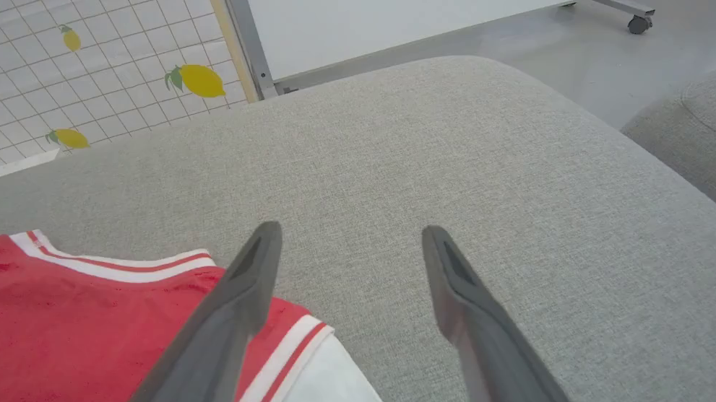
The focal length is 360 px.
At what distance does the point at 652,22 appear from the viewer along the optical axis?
116.5 cm

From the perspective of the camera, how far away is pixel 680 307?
0.20m

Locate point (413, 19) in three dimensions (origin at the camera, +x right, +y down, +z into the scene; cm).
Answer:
(16.1, -52.3, 102.4)

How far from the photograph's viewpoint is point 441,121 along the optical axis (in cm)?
32.1

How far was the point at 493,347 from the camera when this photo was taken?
69mm

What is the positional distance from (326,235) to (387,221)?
0.04 m

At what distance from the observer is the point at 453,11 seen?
1.04m

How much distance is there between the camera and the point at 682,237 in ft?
0.75

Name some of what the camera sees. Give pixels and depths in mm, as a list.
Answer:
- shirt [20, 354]: 178 mm
- lemon-print panel [20, 50]: 633 mm
- grey cushion [490, 159]: 282 mm

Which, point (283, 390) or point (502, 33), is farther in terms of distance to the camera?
point (502, 33)

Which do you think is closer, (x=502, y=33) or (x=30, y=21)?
(x=30, y=21)

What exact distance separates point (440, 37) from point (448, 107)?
902mm

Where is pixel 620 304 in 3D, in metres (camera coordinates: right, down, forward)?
(0.143, 0.056, 0.197)

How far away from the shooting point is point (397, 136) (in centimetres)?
30.7

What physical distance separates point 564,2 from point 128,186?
135.9 centimetres

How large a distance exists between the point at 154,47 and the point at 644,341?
86.6cm

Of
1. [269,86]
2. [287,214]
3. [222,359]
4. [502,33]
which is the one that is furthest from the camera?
[502,33]

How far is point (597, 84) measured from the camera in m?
0.97
